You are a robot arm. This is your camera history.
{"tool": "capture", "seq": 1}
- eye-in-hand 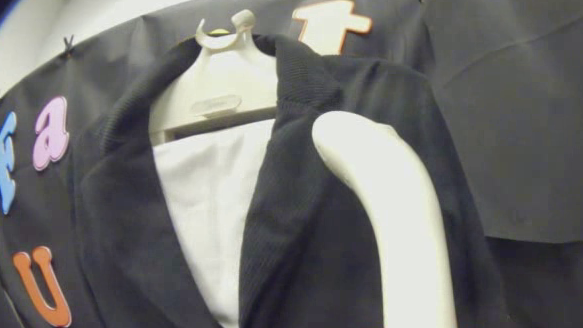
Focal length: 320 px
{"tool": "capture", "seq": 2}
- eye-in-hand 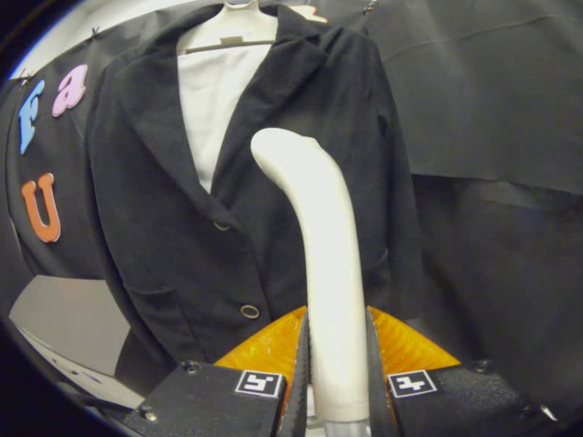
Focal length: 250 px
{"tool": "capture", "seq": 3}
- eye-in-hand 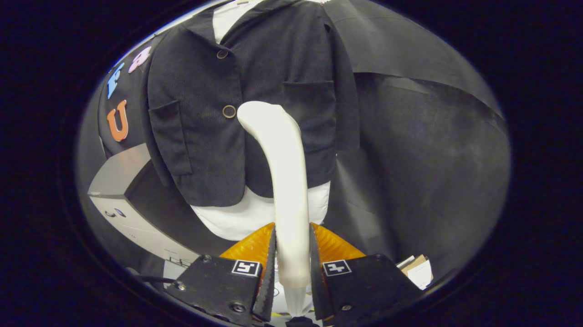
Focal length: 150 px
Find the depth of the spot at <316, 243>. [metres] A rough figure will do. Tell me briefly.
The depth of the spot at <316, 243> is 0.10 m.
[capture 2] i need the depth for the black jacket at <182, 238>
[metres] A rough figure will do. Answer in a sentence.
The black jacket at <182, 238> lies at roughly 0.24 m from the camera.
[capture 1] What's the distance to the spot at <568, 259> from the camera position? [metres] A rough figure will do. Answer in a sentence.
The estimated depth of the spot at <568, 259> from the camera is 0.34 m.
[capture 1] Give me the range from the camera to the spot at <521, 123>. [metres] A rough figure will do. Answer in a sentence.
The spot at <521, 123> lies at roughly 0.44 m from the camera.
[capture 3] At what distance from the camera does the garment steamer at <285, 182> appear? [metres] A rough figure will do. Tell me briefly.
The garment steamer at <285, 182> sits 0.13 m from the camera.
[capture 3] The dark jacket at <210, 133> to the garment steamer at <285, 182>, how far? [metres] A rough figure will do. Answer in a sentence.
Measured in 3D, the distance from the dark jacket at <210, 133> to the garment steamer at <285, 182> is 0.15 m.
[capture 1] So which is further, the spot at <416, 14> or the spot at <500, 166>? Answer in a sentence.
Checking the spot at <416, 14> against the spot at <500, 166>, the farther from the camera turns out to be the spot at <416, 14>.
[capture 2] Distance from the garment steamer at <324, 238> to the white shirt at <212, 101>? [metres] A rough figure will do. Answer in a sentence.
The distance separating the white shirt at <212, 101> and the garment steamer at <324, 238> is roughly 0.21 m.
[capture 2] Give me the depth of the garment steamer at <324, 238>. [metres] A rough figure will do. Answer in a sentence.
Judging by eye, the garment steamer at <324, 238> is 0.12 m from the camera.
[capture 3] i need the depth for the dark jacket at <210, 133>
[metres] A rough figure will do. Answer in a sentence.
The camera depth at the dark jacket at <210, 133> is 0.19 m.
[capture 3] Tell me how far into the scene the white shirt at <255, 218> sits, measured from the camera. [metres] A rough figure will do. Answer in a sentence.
Looking through the camera, the white shirt at <255, 218> is about 0.27 m away.
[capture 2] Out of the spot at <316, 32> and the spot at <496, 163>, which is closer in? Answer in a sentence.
Comparing the spot at <316, 32> and the spot at <496, 163>, the smaller distance from the camera belongs to the spot at <316, 32>.
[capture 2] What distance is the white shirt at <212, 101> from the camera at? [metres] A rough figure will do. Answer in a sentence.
The white shirt at <212, 101> is at a depth of 0.23 m.
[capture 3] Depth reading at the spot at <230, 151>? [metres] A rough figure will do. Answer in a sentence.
The picture puts the spot at <230, 151> at a depth of 0.21 m.
